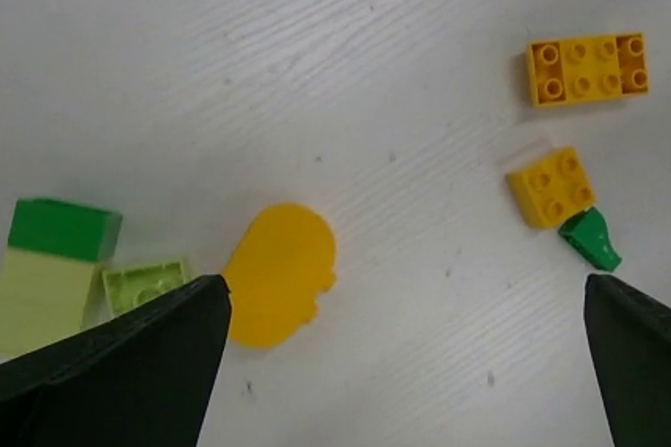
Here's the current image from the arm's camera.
Query: After applying np.flipud to the image, which would appear higher, the small orange brick at pixel [552, 185] or the orange flat brick at pixel [588, 69]? Return JSON.
Result: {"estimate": "the small orange brick"}
Query: Turned a quarter turn counterclockwise, would the pale yellow-and-green brick at pixel [38, 276] sit above the small orange brick at pixel [552, 185] in the picture? Return JSON.
Result: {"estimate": "no"}
Query: A horizontal line sweeps up the photo from the bottom edge. Which of the small orange brick at pixel [552, 185] or the orange flat brick at pixel [588, 69] does it touch first? Return JSON.
Result: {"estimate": "the small orange brick"}
Query: After flipping this image so left swaps with right, is the orange flat brick at pixel [588, 69] on the right or left? Return JSON.
Result: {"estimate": "left"}
Query: Which appears later when sweeping across the photo from right to left, the pale yellow-and-green brick at pixel [38, 276] or the orange flat brick at pixel [588, 69]? Return JSON.
Result: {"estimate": "the pale yellow-and-green brick"}
